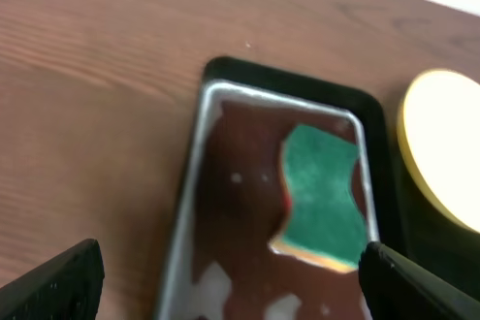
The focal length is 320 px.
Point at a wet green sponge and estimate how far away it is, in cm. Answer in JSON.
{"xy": [321, 236], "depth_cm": 25.8}
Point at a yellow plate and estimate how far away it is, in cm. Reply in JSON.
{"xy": [469, 158], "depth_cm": 34.5}
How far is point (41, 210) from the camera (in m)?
0.237
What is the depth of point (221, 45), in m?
0.376
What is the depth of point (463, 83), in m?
0.370
